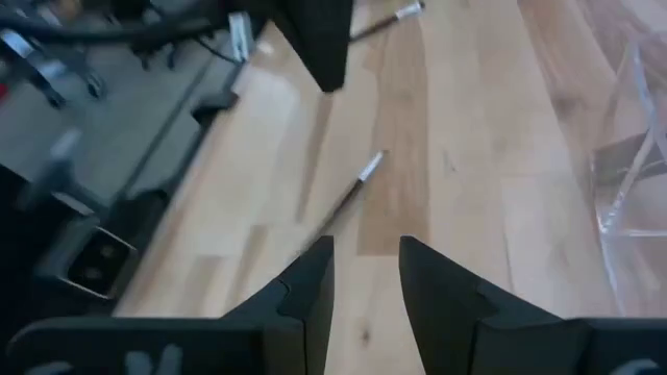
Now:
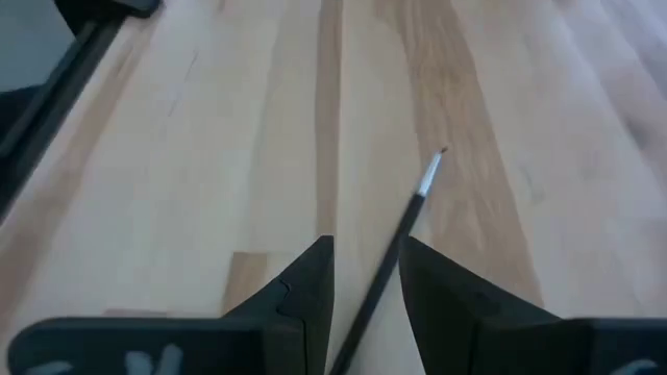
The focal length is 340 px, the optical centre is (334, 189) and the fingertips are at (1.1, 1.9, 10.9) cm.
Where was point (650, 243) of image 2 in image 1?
[540, 191]
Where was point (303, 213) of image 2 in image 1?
[289, 199]
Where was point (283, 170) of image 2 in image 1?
[284, 179]
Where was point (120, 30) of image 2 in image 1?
[215, 120]
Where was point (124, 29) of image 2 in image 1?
[217, 119]
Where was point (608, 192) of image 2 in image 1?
[515, 158]
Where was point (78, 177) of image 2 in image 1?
[191, 201]
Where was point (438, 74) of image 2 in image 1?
[397, 98]
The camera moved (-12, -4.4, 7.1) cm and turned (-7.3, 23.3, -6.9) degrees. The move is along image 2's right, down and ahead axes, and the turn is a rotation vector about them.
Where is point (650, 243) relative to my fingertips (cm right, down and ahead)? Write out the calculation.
Same point in image 1: (540, 191)
Lens distortion: small
Without the rotation = (540, 191) rotated by (7.3, -23.3, 6.9) degrees = (383, 164)
Parallax in x = 383 − 650 = -267 px
Pixels from centre = 383 − 334 = 49 px
Depth = (focal length × move right − pixels from centre × move ahead) / parallax = (340 × (-12) − 49 × 7.1) / (-267) = (-4080 − 347.9) / (-267) = -4427.9 / (-267) = 16.6 cm
Right of the camera ≈ 15.7 cm
Down from the camera ≈ 2.7 cm
Offset = (right, down, depth) − fingertips = (15.7, 2.7, 16.6) − (1.1, 1.9, 10.9) = (14.6, 0.8, 5.7) cm
If I closed now, would that point be between the fingertips? no
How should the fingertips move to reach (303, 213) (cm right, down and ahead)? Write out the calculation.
Same point in image 1: (289, 199)
Lens distortion: small
Without the rotation = (289, 199) rotated by (7.3, -23.3, 6.9) degrees = (132, 137)
Parallax in x = 132 − 303 = -171 px
Pixels from centre = 132 − 334 = -202 px
Depth = (focal length × move right − pixels from centre × move ahead) / parallax = (340 × (-12) − (-202) × 7.1) / (-171) = (-4080 − (-1434.2)) / (-171) = -2645.8 / (-171) = 15.5 cm
Right of the camera = (x − centre x) × depth / focal length = (303 − 334) × 15.5 / 340 = -1.4 cm
Down from the camera = (y − centre y) × depth / focal length = (213 − 189) × 15.5 / 340 = 1.1 cm
Offset = (right, down, depth) − fingertips = (-1.4, 1.1, 15.5) − (1.1, 1.9, 10.9) = (-2.5, -0.8, 4.6) cm
If I closed now, would that point be between the fingertips? no
